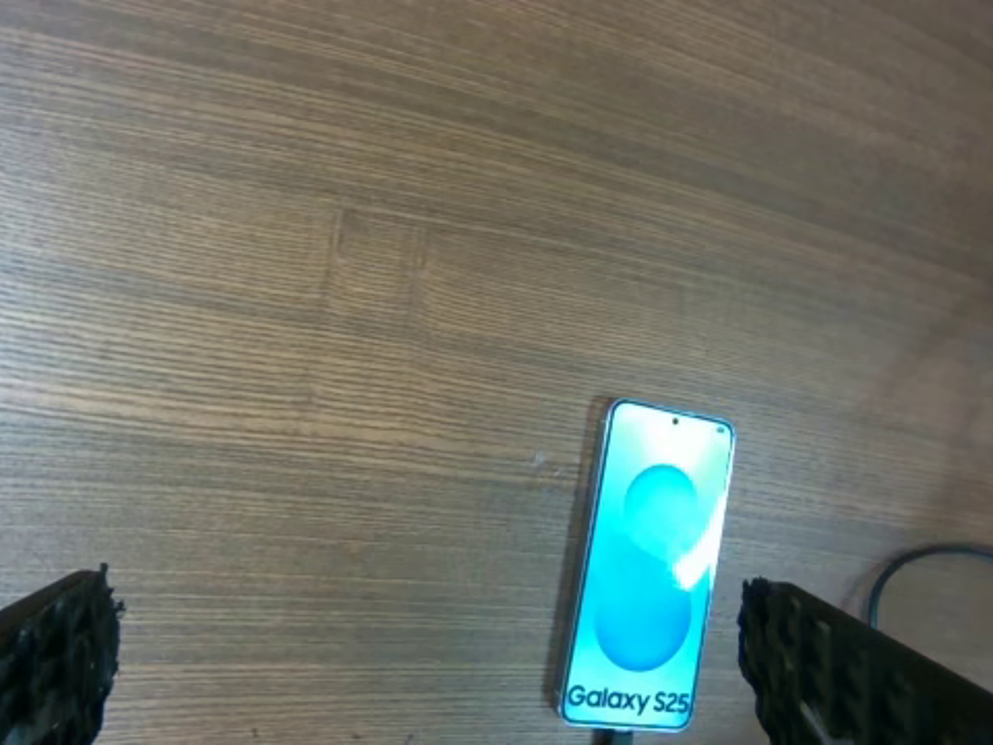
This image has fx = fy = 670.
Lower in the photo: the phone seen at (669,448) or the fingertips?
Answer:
In the photo, the fingertips appear lower than the phone seen at (669,448).
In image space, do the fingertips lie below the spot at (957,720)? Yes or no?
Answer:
No.
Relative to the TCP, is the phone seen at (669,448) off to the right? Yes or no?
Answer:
Yes
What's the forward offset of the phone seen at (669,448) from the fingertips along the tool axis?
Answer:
Around 0.194 meters forward.
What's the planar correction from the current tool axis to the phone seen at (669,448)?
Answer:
The gripper should go 0.106 meters right and 0.095 meters down.
